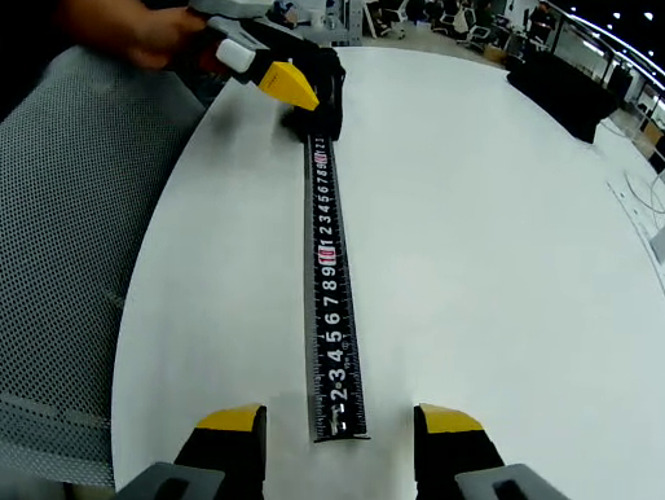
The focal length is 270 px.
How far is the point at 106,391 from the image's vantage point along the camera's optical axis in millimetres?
127

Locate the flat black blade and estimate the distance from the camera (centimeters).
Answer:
(326, 297), 14.7 centimeters

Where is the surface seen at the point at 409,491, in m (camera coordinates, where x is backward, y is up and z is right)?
(-0.095, -0.120, 0.040)

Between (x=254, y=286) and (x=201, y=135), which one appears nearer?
(x=254, y=286)

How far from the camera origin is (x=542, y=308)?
15.0 centimetres

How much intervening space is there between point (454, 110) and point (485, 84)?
0.676 ft

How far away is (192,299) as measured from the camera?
160 millimetres

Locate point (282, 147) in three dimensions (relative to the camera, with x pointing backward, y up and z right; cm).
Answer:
(-25.0, 10.0, -4.7)

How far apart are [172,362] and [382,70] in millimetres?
480

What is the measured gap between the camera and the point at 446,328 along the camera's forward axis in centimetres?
14.7

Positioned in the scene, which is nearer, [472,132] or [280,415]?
[280,415]

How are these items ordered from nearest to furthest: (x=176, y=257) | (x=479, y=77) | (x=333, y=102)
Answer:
(x=176, y=257) → (x=333, y=102) → (x=479, y=77)

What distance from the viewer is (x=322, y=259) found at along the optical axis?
162mm

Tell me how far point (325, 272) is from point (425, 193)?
111 millimetres

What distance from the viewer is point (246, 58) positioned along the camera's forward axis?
0.578 feet

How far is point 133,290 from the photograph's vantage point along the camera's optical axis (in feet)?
0.540

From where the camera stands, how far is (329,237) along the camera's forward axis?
17.2 cm

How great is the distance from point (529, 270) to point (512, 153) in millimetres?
166
